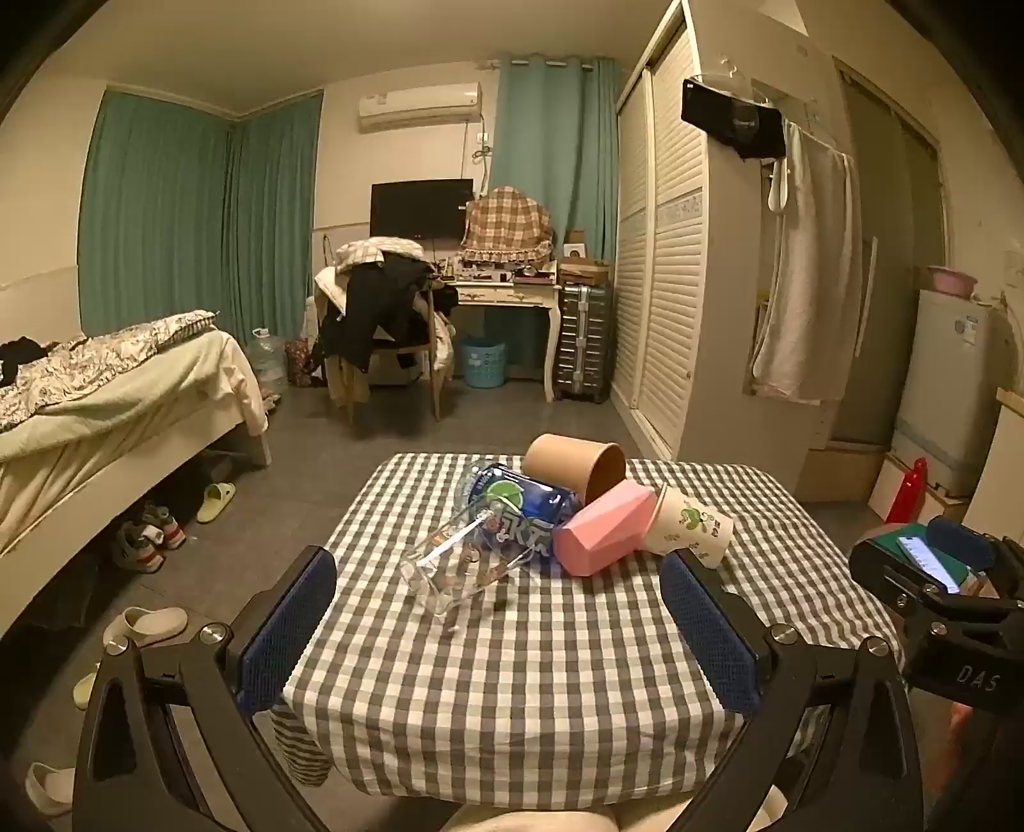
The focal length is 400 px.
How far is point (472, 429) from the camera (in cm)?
196.9
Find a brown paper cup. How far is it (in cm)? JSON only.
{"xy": [584, 466], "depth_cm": 37.5}
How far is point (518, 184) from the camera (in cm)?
226.4
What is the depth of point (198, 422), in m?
1.056
